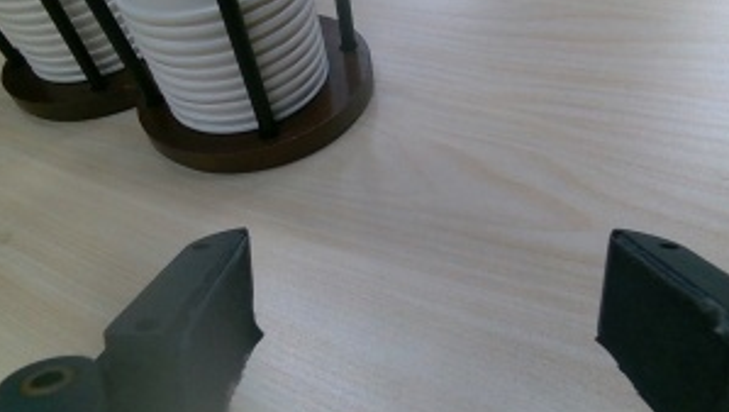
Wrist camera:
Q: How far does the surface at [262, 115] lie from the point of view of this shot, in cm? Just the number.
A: 20.4
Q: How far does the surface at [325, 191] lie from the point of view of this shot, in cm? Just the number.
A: 20.4
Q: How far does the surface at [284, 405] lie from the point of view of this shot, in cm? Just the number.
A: 15.0
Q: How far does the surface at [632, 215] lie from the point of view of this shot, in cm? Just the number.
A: 17.6
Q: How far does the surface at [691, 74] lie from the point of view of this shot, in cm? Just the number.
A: 22.0
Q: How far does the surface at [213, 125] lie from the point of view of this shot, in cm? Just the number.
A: 21.4
